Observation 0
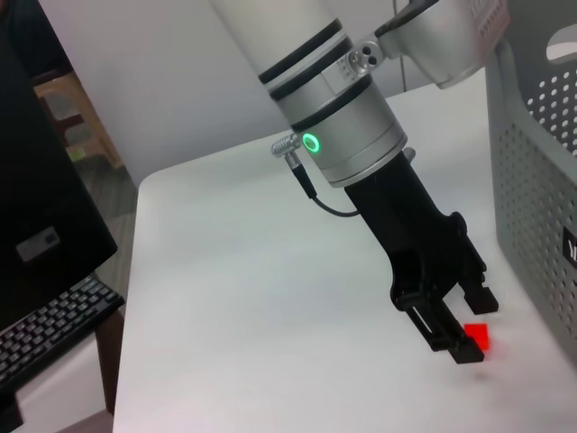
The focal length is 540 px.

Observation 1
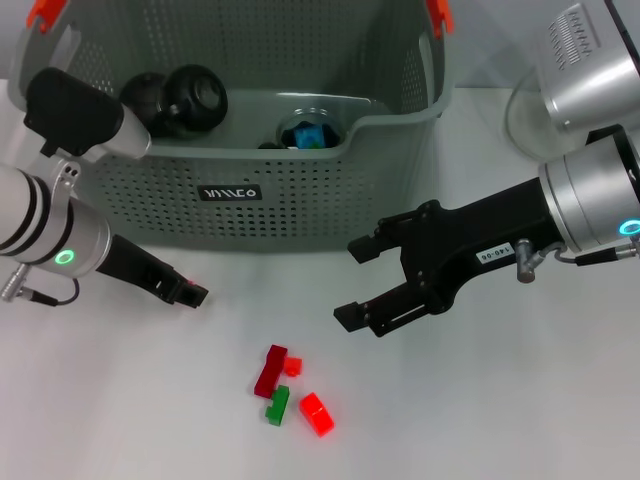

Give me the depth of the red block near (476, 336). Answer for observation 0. 37.5 cm
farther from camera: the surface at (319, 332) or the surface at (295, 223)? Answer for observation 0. The surface at (295, 223)
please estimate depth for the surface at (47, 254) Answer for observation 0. 69.4 cm
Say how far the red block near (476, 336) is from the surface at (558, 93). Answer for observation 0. 19.5 cm
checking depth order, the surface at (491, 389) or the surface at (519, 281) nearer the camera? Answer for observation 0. The surface at (491, 389)
